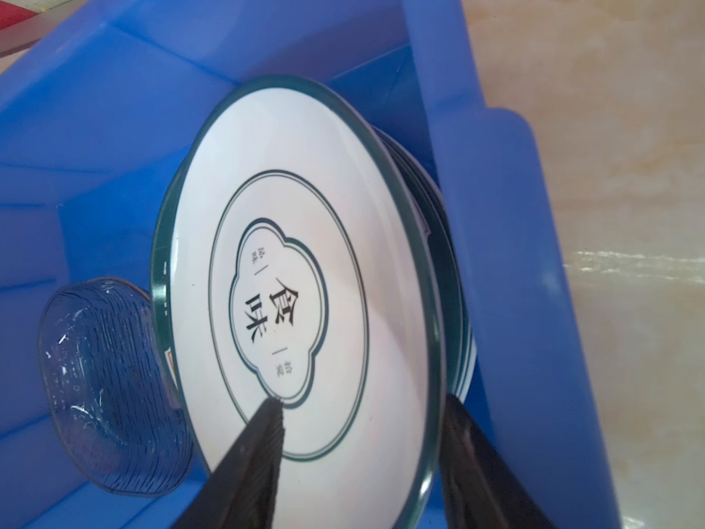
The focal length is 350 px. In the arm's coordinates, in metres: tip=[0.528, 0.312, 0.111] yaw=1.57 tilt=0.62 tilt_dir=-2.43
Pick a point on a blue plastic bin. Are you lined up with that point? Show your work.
Blue plastic bin: pixel (17, 208)
Spot straight below the gripper: (378, 385)
Gap right in the image ~ -0.298 m
Gap up in the image ~ 0.055 m
Image right, in the arm's axes = (cos(yaw), sin(yaw)) = (cos(1.57), sin(1.57)) = (0.001, 1.000)
Image up, in the arm's axes = (-sin(yaw), cos(yaw)) = (-1.000, 0.001)
Move = gap right * image right + gap up * image up = -0.298 * (0.001, 1.000) + 0.055 * (-1.000, 0.001) = (-0.055, -0.298) m
Goal = tip + move = (0.528, 0.312) + (-0.055, -0.298) = (0.473, 0.014) m
Length of the move = sqrt((-0.055)**2 + (-0.298)**2) = 0.303 m
Lined up (within 0.02 m)? 0.303 >= 0.02, so no
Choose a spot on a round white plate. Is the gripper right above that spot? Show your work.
Round white plate: pixel (293, 284)
Spot straight below the gripper: (378, 385)
Gap right in the image ~ -0.046 m
Gap up in the image ~ 0.024 m
Image right, in the arm's axes = (cos(yaw), sin(yaw)) = (cos(1.57), sin(1.57)) = (0.001, 1.000)
Image up, in the arm's axes = (-sin(yaw), cos(yaw)) = (-1.000, 0.001)
Move = gap right * image right + gap up * image up = -0.046 * (0.001, 1.000) + 0.024 * (-1.000, 0.001) = (-0.024, -0.046) m
Goal = tip + move = (0.528, 0.312) + (-0.024, -0.046) = (0.504, 0.266) m
Length of the move = sqrt((-0.024)**2 + (-0.046)**2) = 0.052 m
Lined up (within 0.02 m)? 0.052 >= 0.02, so no
